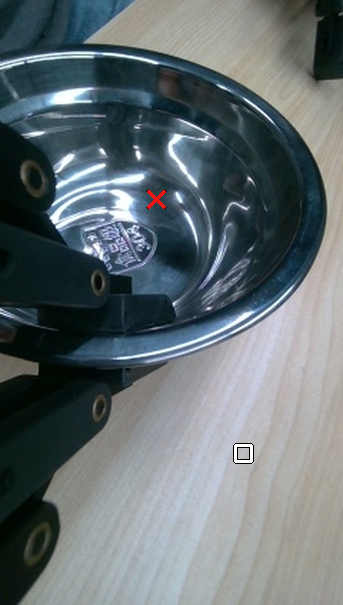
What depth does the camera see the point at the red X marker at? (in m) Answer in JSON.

{"value_m": 0.172}

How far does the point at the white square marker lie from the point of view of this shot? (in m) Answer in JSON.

{"value_m": 0.171}

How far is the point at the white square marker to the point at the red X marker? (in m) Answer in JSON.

{"value_m": 0.148}

